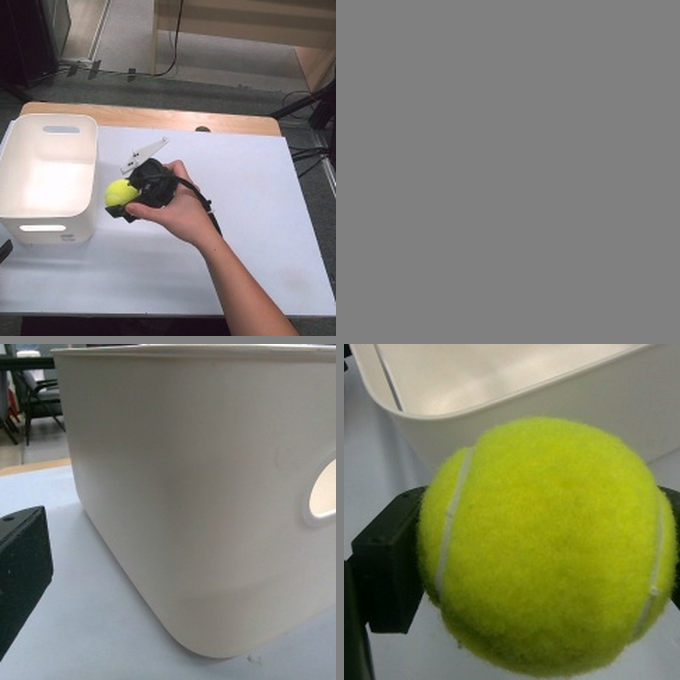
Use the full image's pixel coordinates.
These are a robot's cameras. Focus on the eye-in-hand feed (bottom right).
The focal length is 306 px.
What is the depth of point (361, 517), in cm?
27.5
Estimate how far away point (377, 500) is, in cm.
28.0
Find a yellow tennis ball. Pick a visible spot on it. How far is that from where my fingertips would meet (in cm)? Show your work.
Where the fingertips would meet: pixel (539, 529), depth ≈ 11.2 cm
Yellow tennis ball: pixel (547, 547), depth ≈ 6.2 cm
Forward = object depth - fingertip depth = 6.2 - 11.2 = -5.0 cm
Right of the fingertips ≈ -0.2 cm
Down from the fingertips ≈ 0.1 cm
Total distance = √(forward² + right² + down²) = √((-5.0)² + (-0.2)² + 0.1²) = 5.0 cm
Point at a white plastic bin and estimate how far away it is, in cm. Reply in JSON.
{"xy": [568, 386], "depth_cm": 12.6}
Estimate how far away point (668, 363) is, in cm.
14.2
